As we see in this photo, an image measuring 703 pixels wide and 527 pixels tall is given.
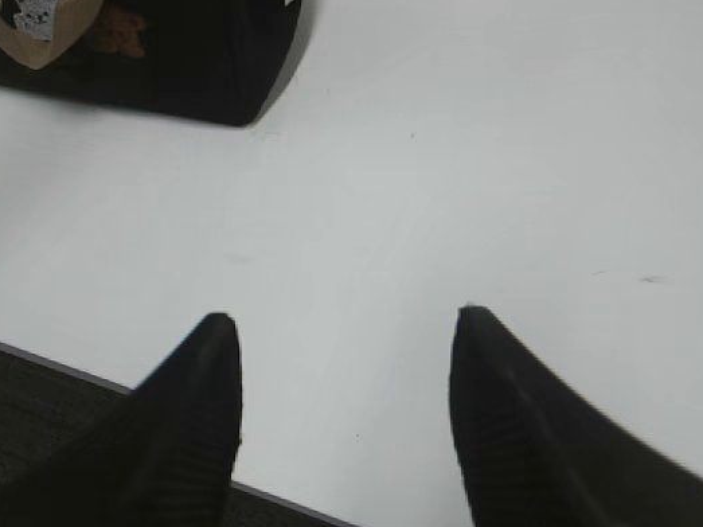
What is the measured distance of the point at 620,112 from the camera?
0.44 metres

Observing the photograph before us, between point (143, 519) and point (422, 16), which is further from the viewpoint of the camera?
point (422, 16)

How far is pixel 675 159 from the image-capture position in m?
0.43

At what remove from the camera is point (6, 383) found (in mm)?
1221

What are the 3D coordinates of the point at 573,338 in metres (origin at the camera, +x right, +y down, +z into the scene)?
(0.122, 0.041, 0.365)

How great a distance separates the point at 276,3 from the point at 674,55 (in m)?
0.29

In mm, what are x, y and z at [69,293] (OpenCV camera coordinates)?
(-157, 16, 371)

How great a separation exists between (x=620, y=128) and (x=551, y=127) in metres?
0.05

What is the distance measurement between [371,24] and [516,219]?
0.19 m

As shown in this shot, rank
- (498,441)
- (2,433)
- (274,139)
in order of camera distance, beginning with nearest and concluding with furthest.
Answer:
1. (498,441)
2. (274,139)
3. (2,433)

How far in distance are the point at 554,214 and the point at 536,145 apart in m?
0.05

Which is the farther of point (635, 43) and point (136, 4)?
point (635, 43)

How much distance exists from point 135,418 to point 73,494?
0.052 ft

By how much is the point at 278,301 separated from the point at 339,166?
101mm

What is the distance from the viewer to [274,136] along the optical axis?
16.82 inches

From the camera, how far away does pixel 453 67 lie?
0.46 metres

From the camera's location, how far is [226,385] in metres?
0.11

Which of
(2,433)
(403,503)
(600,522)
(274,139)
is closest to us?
(600,522)

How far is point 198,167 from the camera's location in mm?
414

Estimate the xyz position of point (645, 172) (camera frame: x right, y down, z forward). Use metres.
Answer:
(0.188, -0.058, 0.421)

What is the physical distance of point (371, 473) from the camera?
1.082ft

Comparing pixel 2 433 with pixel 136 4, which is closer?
pixel 136 4

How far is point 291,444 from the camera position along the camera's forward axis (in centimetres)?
33.5
